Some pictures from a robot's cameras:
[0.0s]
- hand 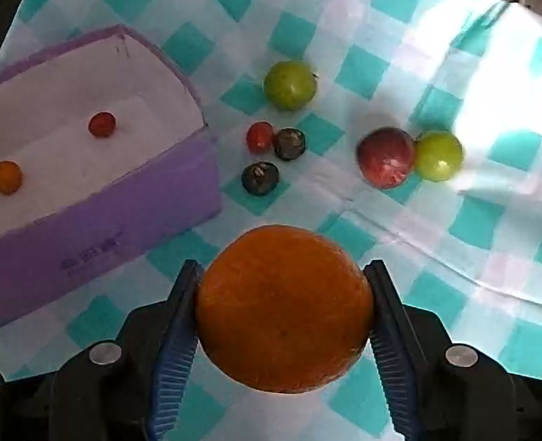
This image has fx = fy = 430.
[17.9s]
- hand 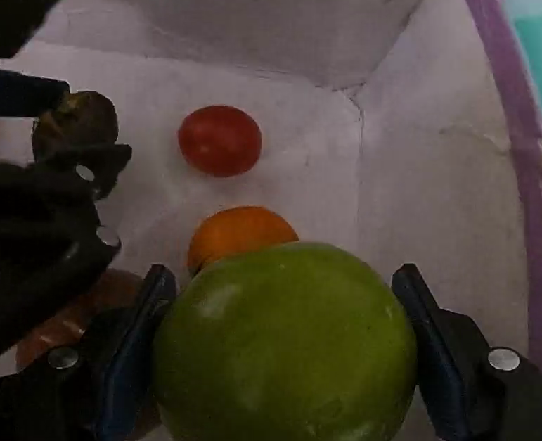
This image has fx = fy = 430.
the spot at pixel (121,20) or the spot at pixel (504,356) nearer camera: the spot at pixel (504,356)
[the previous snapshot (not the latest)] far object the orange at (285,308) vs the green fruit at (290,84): the green fruit
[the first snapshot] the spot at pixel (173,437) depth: 33cm
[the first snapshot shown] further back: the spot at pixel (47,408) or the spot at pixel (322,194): the spot at pixel (322,194)
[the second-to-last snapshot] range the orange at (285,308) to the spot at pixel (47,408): 5cm
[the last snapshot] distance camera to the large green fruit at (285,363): 8cm
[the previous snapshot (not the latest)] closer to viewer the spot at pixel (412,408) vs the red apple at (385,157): the spot at pixel (412,408)
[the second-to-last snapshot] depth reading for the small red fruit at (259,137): 49cm
